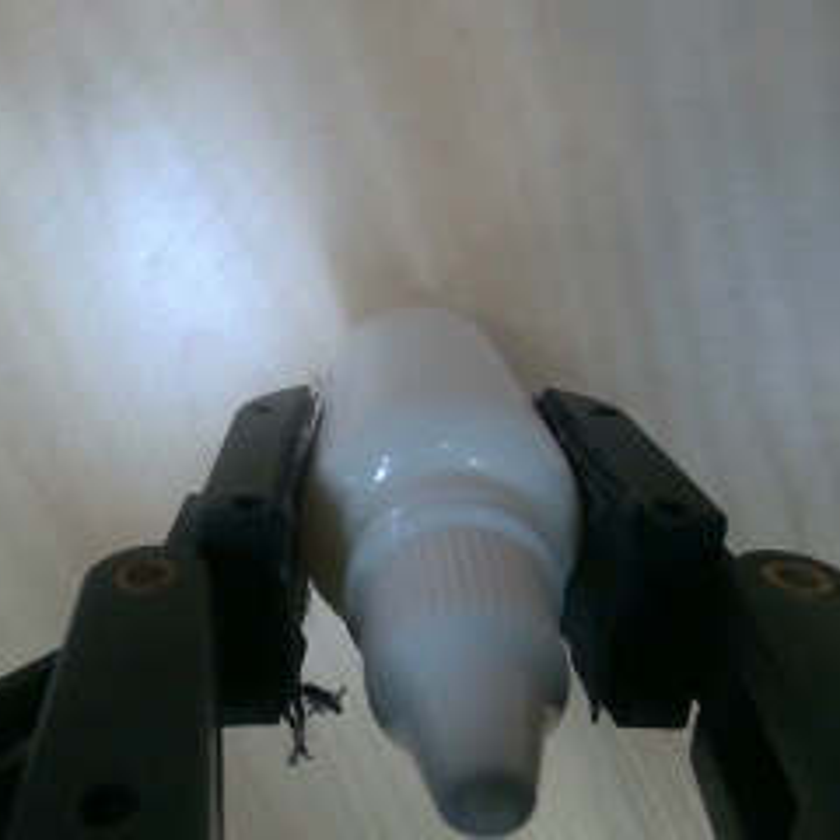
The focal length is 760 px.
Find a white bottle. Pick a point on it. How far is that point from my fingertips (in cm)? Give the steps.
Where the fingertips would meet: pixel (409, 463), depth ≈ 11.2 cm
White bottle: pixel (439, 491), depth ≈ 7.7 cm
Forward = object depth − fingertip depth = 7.7 − 11.2 = -3.5 cm
Right of the fingertips ≈ 0.0 cm
Down from the fingertips ≈ 0.1 cm
Total distance = √(forward² + right² + down²) = √((-3.5)² + 0.0² + 0.1²) = 3.5 cm
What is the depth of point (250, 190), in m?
0.13
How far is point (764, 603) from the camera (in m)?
0.07
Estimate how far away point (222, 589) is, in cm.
7.7
